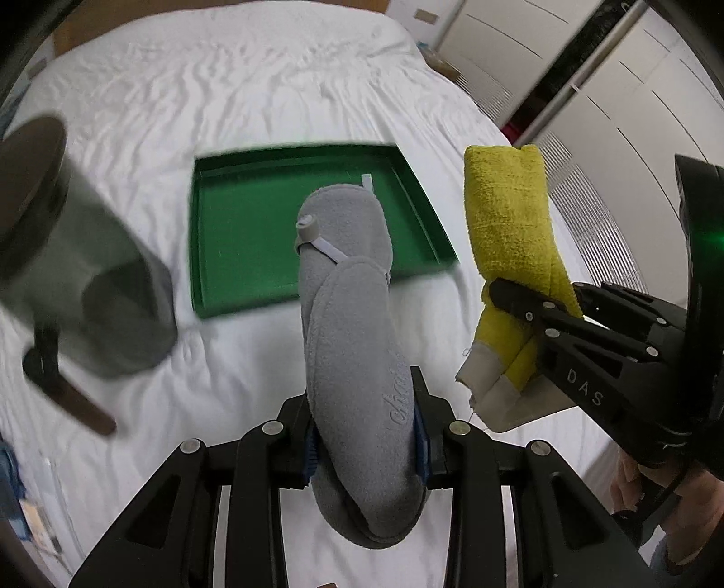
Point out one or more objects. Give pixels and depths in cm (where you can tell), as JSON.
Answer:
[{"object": "grey cylindrical container", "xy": [68, 267]}, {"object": "towel", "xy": [511, 222], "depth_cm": 13.5}, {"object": "folded grey fleece eye mask", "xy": [353, 343], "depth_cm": 8.3}, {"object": "dark strip", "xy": [68, 393]}, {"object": "green tray", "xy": [244, 253], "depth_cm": 29.0}]

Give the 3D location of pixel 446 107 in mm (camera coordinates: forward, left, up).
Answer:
(567, -214, 504)

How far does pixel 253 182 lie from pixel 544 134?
1.416 m

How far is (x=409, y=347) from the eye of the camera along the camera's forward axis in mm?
301

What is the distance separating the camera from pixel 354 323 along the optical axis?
0.085 metres

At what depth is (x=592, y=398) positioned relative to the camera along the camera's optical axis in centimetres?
7.4

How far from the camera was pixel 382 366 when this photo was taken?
8.5cm

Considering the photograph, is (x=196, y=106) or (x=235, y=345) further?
(x=196, y=106)

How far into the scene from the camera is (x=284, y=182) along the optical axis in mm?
336

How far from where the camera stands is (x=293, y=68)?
1.548ft

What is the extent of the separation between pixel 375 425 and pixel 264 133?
0.441 meters

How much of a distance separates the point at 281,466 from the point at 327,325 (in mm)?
44

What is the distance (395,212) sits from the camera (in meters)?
0.378

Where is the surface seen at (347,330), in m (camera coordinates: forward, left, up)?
(0.084, 0.005, -0.008)

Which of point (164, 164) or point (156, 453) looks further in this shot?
point (164, 164)

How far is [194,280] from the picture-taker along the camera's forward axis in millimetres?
249

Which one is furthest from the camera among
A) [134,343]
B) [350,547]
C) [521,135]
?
[521,135]

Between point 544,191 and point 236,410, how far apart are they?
0.974 feet
